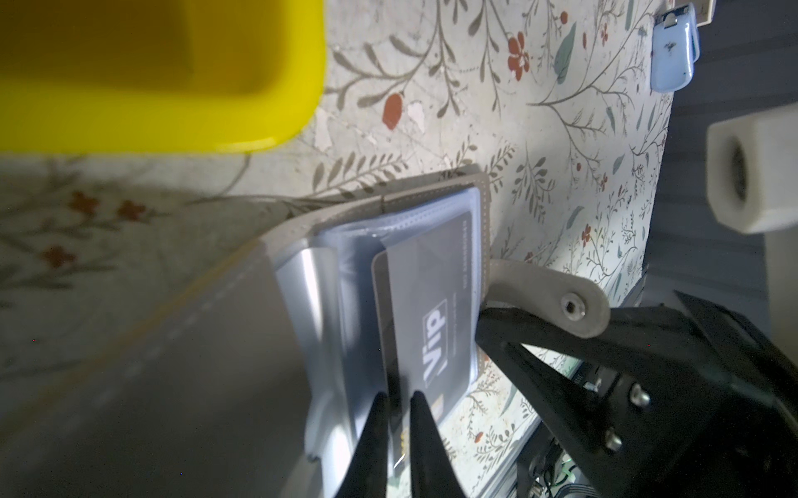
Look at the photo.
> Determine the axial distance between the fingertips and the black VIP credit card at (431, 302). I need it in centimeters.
About 2.2 centimeters
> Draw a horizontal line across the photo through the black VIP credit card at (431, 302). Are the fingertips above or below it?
Below
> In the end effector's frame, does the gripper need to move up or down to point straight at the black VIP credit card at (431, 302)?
Up
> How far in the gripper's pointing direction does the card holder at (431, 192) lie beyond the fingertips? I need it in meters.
About 0.043 meters
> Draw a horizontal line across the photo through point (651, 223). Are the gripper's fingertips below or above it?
Below
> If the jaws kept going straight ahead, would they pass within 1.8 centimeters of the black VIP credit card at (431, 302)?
No
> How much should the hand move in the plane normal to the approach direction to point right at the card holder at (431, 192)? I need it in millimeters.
14 millimeters to the right / 58 millimeters up
